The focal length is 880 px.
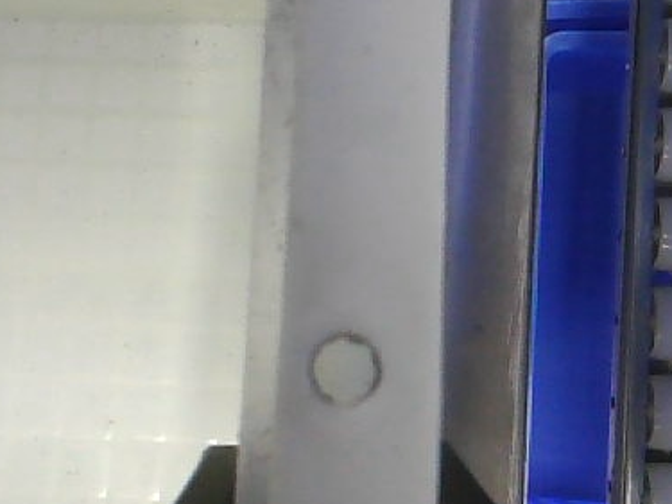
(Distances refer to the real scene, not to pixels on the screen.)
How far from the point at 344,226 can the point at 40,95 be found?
257mm

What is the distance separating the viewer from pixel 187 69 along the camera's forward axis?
1.043 feet

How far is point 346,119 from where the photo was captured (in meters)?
0.09

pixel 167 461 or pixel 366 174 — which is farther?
pixel 167 461

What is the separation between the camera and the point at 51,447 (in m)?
0.30

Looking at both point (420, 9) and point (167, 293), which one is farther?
point (167, 293)

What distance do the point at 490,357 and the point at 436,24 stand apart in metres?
0.27

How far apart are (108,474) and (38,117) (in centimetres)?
12.7

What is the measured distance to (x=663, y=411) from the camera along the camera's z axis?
1.185 feet

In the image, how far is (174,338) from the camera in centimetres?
31.2

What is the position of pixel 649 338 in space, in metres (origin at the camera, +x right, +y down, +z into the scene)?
(0.129, 0.036, 0.367)

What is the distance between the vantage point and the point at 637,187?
0.38m

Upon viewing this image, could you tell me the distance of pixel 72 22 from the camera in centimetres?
31.1

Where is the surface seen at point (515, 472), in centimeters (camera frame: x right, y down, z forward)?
(6.7, 8.2, 32.9)

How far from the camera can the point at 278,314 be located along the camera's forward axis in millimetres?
84

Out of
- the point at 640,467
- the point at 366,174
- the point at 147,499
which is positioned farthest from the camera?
the point at 640,467

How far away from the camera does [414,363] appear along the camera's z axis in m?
0.08

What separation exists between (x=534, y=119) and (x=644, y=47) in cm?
7.8

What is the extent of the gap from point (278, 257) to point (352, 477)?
0.073 ft

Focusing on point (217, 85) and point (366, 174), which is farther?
point (217, 85)

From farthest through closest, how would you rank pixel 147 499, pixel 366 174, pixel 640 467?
pixel 640 467 > pixel 147 499 > pixel 366 174

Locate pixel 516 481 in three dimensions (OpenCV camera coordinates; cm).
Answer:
(6.6, 8.4, 32.4)
